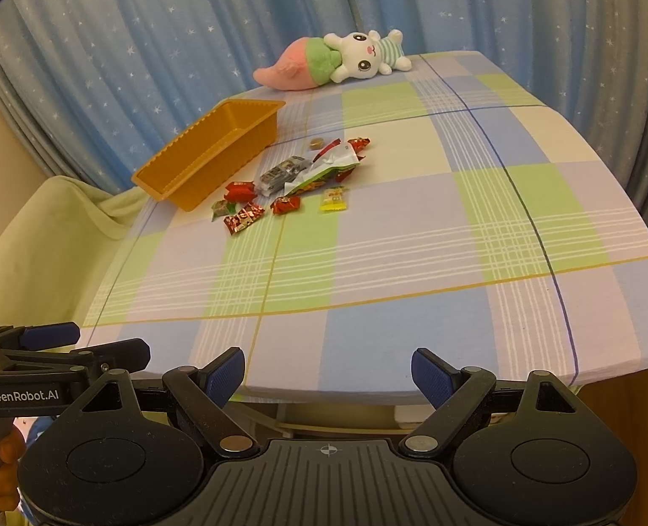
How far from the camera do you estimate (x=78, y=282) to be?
106.2 cm

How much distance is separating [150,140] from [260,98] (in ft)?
2.12

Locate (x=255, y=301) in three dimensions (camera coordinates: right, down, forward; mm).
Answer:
(-72, 40, 326)

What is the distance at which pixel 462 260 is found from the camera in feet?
0.93

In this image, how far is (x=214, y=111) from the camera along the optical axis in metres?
0.59

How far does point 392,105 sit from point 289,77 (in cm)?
27.2

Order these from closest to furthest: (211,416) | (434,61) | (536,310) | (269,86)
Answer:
(211,416) → (536,310) → (434,61) → (269,86)

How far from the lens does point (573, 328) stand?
20.3 centimetres

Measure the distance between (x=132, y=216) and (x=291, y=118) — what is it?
3.085 ft

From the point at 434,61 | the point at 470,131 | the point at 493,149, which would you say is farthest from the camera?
the point at 434,61

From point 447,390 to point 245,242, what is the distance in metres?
0.34

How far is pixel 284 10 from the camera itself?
2.394 feet

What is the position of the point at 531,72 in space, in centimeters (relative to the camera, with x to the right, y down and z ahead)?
(68.2, -64.4, 73.7)

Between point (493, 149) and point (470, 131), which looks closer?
point (493, 149)

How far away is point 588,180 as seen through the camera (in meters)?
0.29

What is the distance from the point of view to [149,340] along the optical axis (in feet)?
1.10

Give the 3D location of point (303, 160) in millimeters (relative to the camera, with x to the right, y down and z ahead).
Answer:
(-29, -147, 437)

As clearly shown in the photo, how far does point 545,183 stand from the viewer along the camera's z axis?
0.31 metres

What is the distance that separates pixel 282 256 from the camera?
0.36 m

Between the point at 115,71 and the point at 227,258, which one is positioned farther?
the point at 115,71

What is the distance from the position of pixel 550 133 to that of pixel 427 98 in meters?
0.23

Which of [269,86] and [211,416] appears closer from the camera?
[211,416]

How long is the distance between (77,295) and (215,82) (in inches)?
40.15
